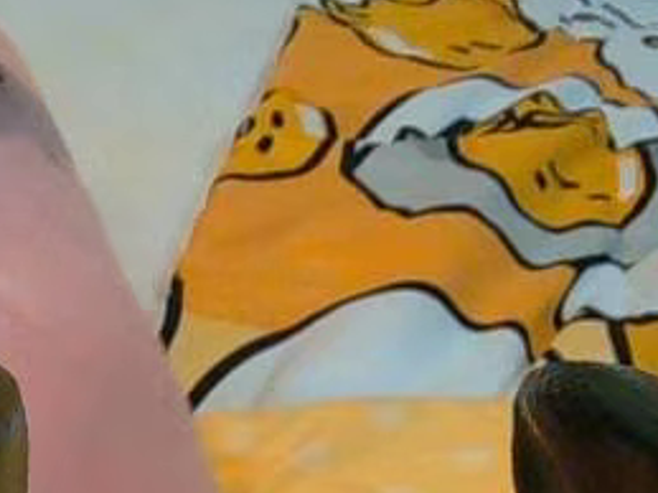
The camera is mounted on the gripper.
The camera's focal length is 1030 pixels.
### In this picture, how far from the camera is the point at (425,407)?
about 304 millimeters

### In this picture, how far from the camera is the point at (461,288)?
about 406 millimeters

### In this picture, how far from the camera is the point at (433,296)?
about 396 millimeters

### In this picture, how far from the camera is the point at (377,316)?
about 381 millimeters

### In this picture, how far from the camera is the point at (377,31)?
about 677 millimeters

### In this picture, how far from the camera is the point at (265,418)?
about 299 millimeters

